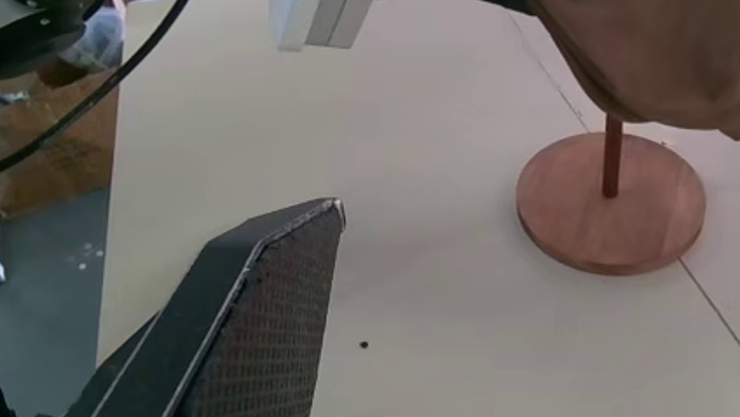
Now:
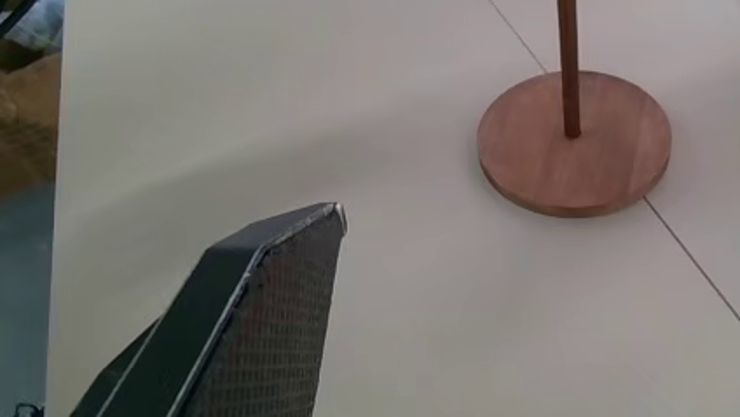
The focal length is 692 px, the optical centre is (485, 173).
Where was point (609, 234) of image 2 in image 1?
[642, 294]
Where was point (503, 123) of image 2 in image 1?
[542, 176]
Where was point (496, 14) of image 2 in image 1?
[538, 68]
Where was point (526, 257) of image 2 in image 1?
[559, 311]
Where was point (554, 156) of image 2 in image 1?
[590, 213]
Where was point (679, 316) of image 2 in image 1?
[709, 381]
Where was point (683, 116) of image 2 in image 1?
[718, 179]
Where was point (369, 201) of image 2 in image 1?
[408, 245]
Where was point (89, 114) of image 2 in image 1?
[143, 142]
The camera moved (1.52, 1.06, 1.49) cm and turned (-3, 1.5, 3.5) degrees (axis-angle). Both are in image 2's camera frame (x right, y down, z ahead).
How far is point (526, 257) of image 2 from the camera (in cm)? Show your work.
Same point in image 1: (559, 311)
Lens distortion: small
Corrected for the turn = (559, 311) rotated by (3, -1.5, -3.5) degrees = (547, 269)
Shift in x = 547 - 526 = 21 px
Pixels from centre = 547 - 485 = 62 px
Depth = (focal length × move right - pixels from centre × move ahead) / shift = (692 × 1.52 - 62 × 1.49) / 21 = (1051.84 - 92.38) / 21 = 959.46 / 21 = 45.7 cm
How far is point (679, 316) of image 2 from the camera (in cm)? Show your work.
Same point in image 1: (709, 381)
Lens distortion: small
Corrected for the turn = (709, 381) rotated by (3, -1.5, -3.5) degrees = (697, 327)
Shift in x = 697 - 679 = 18 px
Pixels from centre = 697 - 485 = 212 px
Depth = (focal length × move right - pixels from centre × move ahead) / shift = (692 × 1.52 - 212 × 1.49) / 18 = (1051.84 - 315.88) / 18 = 735.96 / 18 = 40.9 cm
